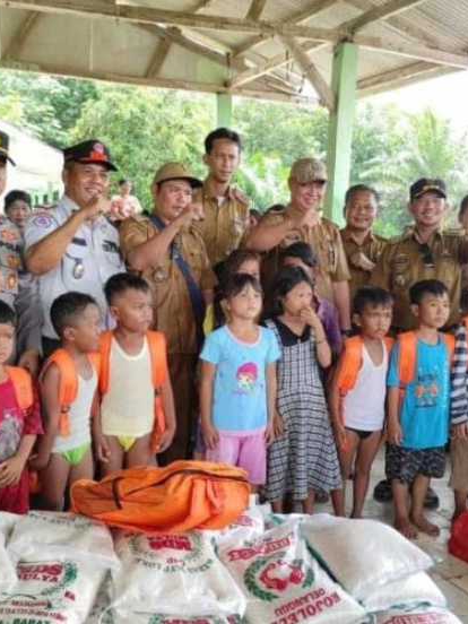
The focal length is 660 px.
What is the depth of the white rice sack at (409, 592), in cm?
209.4
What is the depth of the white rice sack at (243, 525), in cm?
227.1
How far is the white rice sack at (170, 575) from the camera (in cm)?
194.8
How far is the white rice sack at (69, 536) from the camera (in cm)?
204.5
